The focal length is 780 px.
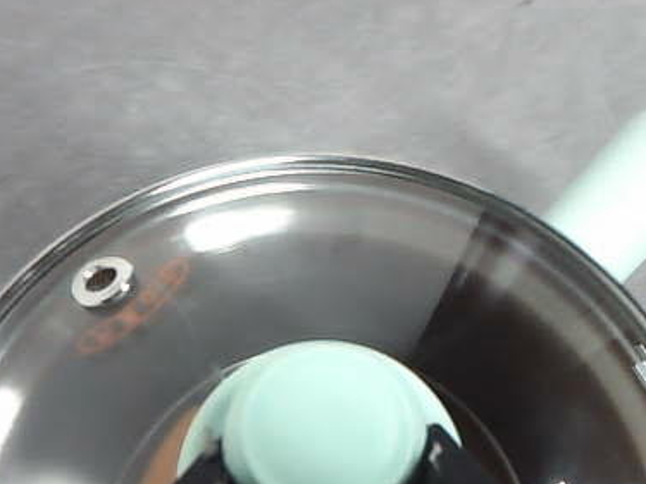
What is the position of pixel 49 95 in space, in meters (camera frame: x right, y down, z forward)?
(-0.130, -0.069, 0.376)

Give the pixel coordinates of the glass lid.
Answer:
(111,376)

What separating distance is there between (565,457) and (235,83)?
0.873ft

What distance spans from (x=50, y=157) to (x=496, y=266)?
0.814 feet

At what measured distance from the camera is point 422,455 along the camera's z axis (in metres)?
0.11

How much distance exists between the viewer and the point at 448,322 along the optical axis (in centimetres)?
17.9

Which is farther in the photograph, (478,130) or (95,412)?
(478,130)

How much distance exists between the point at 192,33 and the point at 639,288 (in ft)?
0.81

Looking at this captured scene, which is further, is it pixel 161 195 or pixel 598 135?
pixel 598 135

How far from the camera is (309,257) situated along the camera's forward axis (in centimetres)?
17.9

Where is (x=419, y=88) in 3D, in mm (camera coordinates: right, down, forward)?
(47, -75, 385)

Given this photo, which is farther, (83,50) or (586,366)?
(83,50)

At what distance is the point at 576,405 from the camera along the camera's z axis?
168 mm

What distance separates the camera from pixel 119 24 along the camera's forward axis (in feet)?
1.31

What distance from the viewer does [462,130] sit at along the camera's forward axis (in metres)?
0.37

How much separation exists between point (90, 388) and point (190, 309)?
27 mm

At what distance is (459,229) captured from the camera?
0.18m

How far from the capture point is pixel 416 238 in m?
0.18
